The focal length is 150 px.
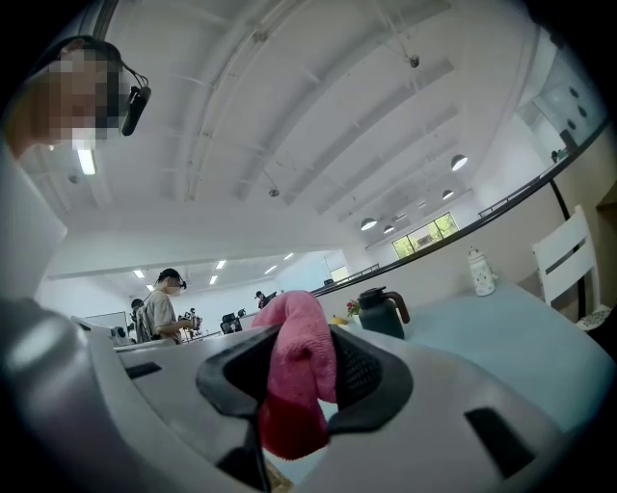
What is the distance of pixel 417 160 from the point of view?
3588 millimetres

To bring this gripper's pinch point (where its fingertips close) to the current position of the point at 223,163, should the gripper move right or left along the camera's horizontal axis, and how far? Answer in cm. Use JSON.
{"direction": "left", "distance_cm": 153.6}

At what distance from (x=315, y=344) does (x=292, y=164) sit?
3608 mm

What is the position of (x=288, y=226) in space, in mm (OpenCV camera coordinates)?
(-532, -683, 3963)

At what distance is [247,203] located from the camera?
130.21 inches

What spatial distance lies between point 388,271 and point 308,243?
11.770ft

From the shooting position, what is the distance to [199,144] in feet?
4.958

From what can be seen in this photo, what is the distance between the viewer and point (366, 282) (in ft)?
2.649

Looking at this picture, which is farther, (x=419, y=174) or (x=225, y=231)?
(x=419, y=174)

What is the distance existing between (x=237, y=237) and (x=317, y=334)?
3.212m

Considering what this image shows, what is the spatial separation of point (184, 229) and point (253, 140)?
2031 mm

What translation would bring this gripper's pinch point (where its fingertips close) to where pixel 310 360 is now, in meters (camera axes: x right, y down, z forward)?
(0.009, 0.011, -0.033)

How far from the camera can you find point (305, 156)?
2944 mm

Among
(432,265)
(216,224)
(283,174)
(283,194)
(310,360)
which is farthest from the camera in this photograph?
(283,194)

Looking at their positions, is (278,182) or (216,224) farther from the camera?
(278,182)

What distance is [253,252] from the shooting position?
9.951 feet

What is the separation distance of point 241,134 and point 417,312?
118.90 inches

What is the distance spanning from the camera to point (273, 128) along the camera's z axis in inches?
79.62

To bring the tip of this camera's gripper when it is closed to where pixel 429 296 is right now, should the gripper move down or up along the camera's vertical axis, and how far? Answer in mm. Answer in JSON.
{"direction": "down", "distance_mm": 168}

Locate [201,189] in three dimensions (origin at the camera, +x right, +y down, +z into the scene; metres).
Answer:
(-2.135, -1.247, 2.396)

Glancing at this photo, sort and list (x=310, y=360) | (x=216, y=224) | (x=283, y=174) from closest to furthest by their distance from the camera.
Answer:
(x=310, y=360) → (x=216, y=224) → (x=283, y=174)

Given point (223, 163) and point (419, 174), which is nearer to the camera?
point (223, 163)

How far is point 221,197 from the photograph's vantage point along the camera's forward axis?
113.46 inches

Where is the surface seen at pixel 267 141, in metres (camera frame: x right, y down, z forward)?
(-0.730, -2.000, 2.212)

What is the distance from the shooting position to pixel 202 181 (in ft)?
7.480

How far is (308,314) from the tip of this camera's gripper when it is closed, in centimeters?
1.9

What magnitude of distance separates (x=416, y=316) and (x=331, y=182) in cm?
419.6
